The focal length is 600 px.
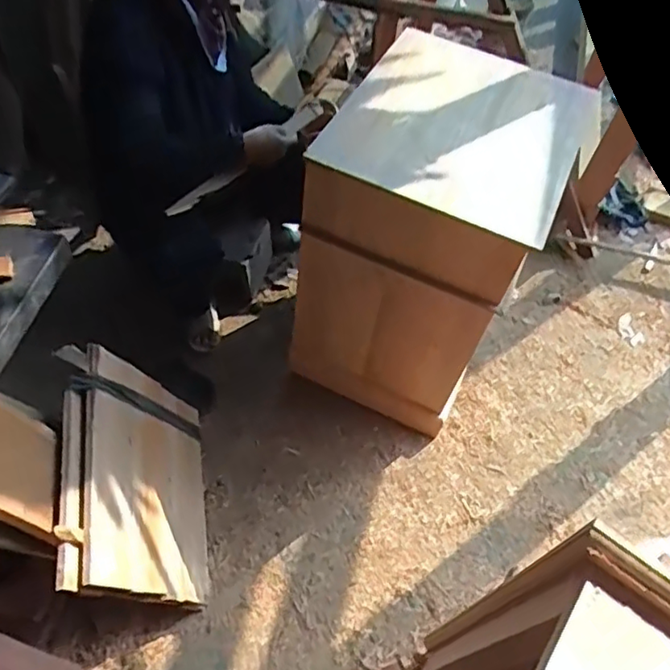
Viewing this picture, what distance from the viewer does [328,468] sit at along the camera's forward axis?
60.18 inches

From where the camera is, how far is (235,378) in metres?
1.752

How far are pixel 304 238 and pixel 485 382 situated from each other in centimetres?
70.8

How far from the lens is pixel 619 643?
15.03 inches

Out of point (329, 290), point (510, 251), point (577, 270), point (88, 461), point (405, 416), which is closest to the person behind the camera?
point (510, 251)

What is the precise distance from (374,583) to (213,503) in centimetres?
42.6

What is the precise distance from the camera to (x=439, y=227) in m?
1.057

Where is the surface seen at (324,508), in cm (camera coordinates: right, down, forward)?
(-2.6, 42.0, 145.8)

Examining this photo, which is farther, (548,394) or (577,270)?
(577,270)

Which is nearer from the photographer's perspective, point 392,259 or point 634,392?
point 392,259

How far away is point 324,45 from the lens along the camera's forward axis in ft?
7.589

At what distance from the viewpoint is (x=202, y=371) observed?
1741 mm

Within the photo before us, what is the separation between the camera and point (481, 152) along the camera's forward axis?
3.500 feet

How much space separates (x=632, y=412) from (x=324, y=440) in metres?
0.845

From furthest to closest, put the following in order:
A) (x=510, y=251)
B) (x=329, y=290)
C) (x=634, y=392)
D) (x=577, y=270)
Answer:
(x=577, y=270)
(x=634, y=392)
(x=329, y=290)
(x=510, y=251)

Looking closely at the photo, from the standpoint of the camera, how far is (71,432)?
112.4 centimetres

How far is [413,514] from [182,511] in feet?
1.788

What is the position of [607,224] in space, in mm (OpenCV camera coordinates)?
(952, -387, 2106)

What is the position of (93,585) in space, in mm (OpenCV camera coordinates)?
(-400, 415, 998)

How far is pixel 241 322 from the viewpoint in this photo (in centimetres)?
177.6

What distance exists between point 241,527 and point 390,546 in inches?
14.13

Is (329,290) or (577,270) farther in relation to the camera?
(577,270)

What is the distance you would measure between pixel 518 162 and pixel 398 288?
35.6 cm
